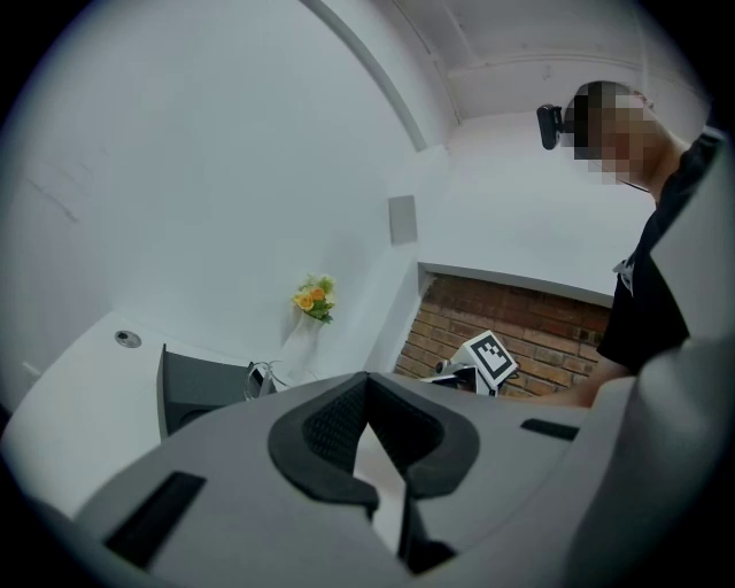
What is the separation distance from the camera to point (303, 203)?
50.8 cm

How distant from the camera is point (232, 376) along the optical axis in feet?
0.909

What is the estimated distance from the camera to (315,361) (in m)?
0.652

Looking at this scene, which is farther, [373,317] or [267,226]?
[373,317]

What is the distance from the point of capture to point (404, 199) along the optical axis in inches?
27.55

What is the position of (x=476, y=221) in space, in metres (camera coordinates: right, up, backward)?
(0.491, 0.327, -0.678)

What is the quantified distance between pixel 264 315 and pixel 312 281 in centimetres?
19.2

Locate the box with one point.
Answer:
(196, 385)

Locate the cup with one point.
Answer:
(262, 378)

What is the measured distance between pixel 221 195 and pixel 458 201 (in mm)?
983

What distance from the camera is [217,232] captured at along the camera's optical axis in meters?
0.356

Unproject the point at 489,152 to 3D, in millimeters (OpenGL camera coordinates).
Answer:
(775, 895, -780)

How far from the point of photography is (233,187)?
353mm

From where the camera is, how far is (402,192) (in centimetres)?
71.2

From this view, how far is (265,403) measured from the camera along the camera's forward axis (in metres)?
0.065

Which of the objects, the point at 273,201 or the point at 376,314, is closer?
the point at 273,201

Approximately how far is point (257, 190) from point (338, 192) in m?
0.284

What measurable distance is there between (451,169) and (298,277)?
1092 mm

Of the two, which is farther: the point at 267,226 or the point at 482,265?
the point at 482,265
